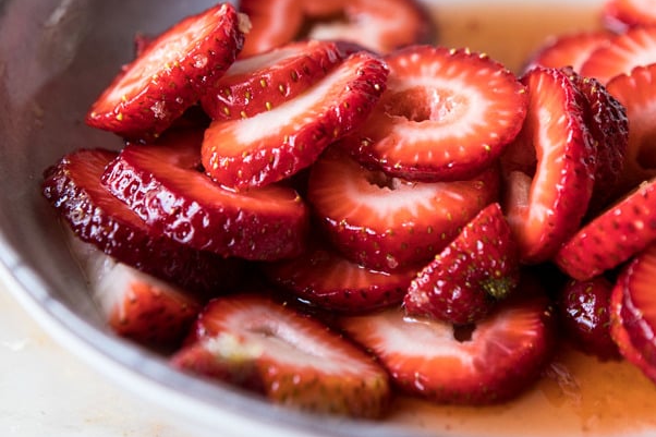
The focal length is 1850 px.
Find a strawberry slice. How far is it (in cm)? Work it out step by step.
Position in the image: (283, 357)
Endpoints: (194, 328), (389, 395)
Span in pixels = √((389 - 194)² + (395 - 328)²) = 206 px
True span ≈ 3.4 cm
Distance = focal length · true span / span in pixels = 1850 · 3.4 / 206 = 30.5 cm
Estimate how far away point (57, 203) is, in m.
0.339
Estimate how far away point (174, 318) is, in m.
0.318
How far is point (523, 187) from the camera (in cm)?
33.4
